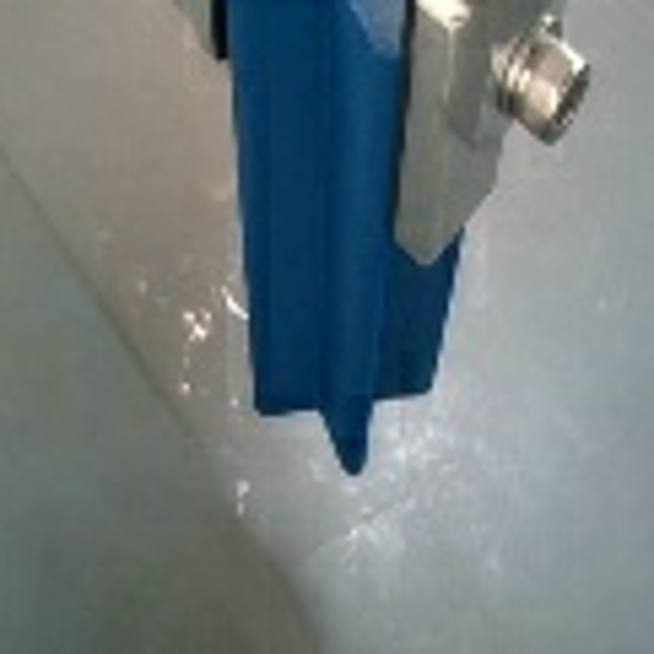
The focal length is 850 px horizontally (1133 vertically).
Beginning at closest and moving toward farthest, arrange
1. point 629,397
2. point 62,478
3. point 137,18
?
point 62,478 < point 629,397 < point 137,18

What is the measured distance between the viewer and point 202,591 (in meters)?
0.239

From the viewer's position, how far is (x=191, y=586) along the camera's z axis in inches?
9.34

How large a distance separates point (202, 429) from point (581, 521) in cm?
13.0

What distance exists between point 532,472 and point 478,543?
0.091ft

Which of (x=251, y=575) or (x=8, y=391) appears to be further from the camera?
(x=251, y=575)

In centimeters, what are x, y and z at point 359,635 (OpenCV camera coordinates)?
(1.0, 7.2, 27.0)

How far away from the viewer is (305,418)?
0.293m

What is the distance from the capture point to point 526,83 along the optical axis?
10.6cm

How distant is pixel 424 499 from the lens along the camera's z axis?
0.943 feet

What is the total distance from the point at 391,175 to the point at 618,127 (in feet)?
0.848

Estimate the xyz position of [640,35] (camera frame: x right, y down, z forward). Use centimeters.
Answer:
(13.7, -9.6, 36.6)

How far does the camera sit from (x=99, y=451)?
24.5cm

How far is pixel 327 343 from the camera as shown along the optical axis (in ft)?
0.541

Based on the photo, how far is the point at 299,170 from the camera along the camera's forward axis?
134 mm

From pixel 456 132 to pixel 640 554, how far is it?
210 millimetres

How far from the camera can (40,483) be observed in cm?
22.3

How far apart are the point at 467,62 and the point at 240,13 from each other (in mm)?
32

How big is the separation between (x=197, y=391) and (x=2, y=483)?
88 mm

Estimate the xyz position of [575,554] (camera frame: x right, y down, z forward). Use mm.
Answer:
(82, 56, 286)

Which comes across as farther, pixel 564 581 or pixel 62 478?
pixel 564 581

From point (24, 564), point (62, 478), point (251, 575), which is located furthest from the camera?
point (251, 575)

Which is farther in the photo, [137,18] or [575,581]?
[137,18]
